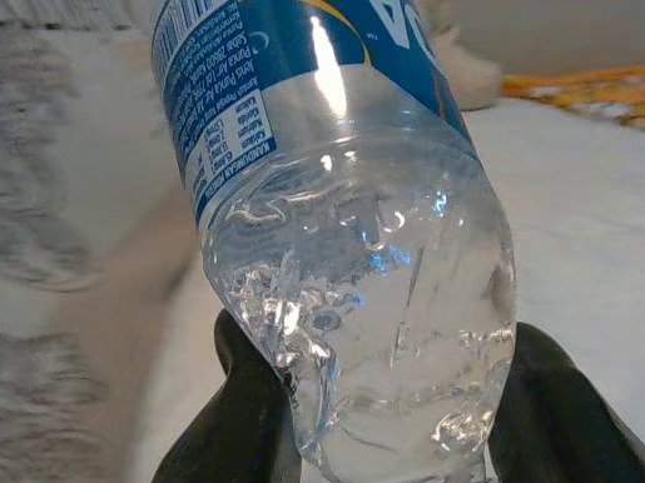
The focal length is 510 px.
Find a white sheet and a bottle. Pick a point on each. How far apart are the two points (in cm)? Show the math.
White sheet: at (638, 309), depth ~ 43.1 cm
Bottle: at (351, 219), depth ~ 8.6 cm
Offset in the image plane ~ 24.0 cm
Depth offset = 43.1 - 8.6 = 34.5 cm
Distance = sqrt(offset in the image plane**2 + depth offset**2) = sqrt(24.0**2 + 34.5**2) = 42.0 cm
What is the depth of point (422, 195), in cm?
8.9
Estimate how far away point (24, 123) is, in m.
0.384
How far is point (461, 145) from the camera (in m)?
0.098
